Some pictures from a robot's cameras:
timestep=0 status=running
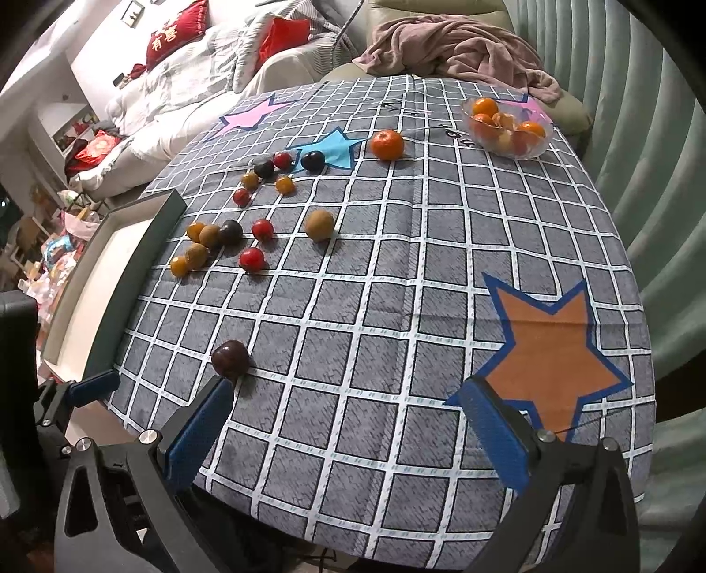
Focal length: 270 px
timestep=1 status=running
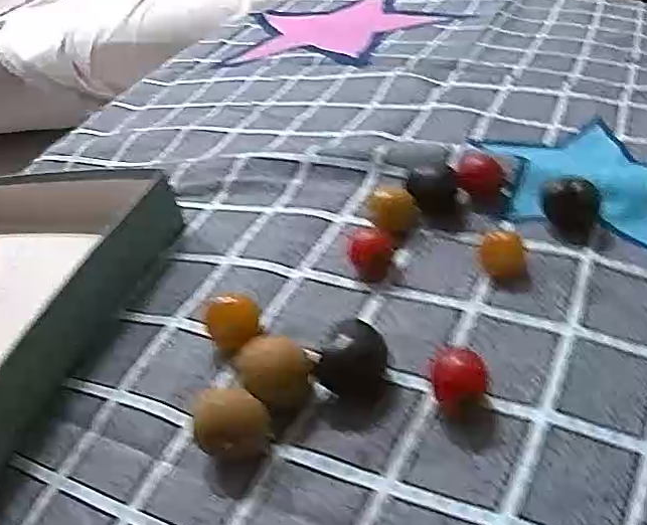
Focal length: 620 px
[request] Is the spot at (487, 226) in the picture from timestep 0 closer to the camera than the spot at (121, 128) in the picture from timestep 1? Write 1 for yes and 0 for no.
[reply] 1
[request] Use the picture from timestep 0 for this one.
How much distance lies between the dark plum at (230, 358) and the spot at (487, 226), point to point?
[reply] 0.233 m
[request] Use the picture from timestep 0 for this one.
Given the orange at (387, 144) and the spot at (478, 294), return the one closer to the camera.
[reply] the spot at (478, 294)
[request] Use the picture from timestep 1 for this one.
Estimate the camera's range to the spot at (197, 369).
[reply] 0.240 m
